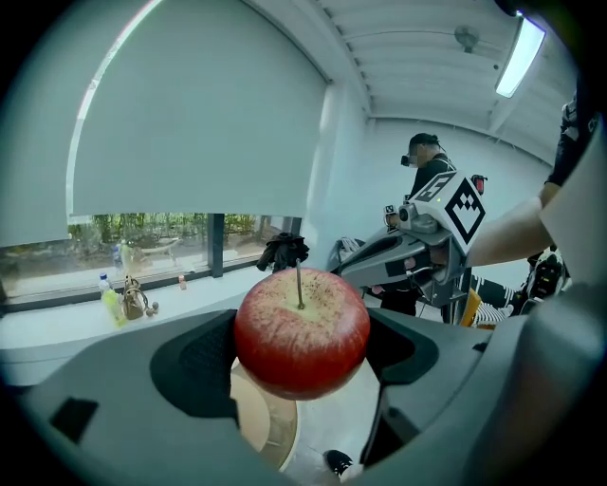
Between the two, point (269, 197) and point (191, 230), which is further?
point (269, 197)

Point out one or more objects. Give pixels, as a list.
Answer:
- red apple (302, 330)

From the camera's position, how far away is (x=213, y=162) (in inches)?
31.08

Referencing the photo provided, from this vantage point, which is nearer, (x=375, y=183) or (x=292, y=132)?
(x=292, y=132)

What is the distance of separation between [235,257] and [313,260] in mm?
926

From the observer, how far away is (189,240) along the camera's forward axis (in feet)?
3.159

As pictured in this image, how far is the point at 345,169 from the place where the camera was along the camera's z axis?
1843 millimetres

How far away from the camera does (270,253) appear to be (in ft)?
4.884

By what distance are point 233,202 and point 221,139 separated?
464 mm

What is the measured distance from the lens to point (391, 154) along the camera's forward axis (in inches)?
80.83

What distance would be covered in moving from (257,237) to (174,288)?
91.8 centimetres

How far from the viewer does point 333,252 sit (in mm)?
2347

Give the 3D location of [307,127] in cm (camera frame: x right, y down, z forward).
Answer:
(3.8, -129.3, 135.7)

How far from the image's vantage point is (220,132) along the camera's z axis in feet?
2.436

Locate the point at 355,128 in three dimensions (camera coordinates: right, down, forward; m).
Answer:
(0.775, -1.743, 1.782)

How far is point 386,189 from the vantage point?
2.196m

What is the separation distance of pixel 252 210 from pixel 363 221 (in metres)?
2.003

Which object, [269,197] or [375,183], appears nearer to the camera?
[269,197]
